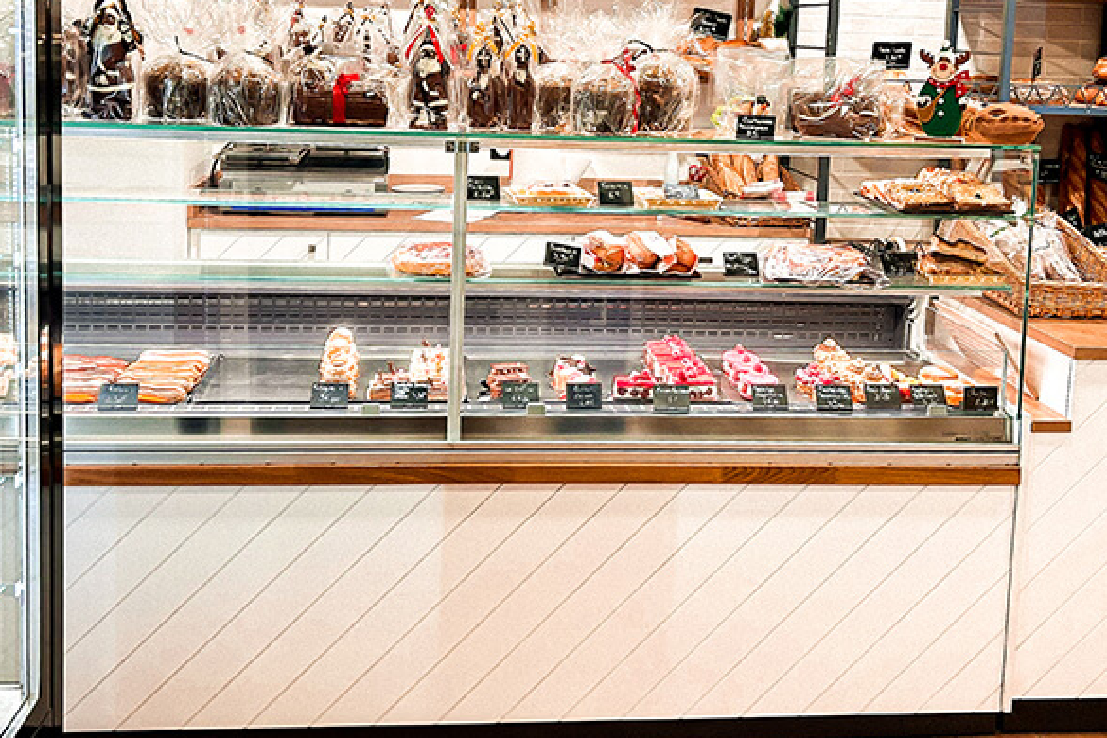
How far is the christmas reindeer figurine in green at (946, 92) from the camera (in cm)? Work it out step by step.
Endpoints: (945, 46), (938, 136)
True size: about 19.9 cm
Size in pixels = sqrt((945 - 938)^2 + (136 - 46)^2) = 90 px
Focal length: about 1230 px
Depth = focal length * true size / size in pixels = 1230 * 19.9 / 90 = 272.0 cm
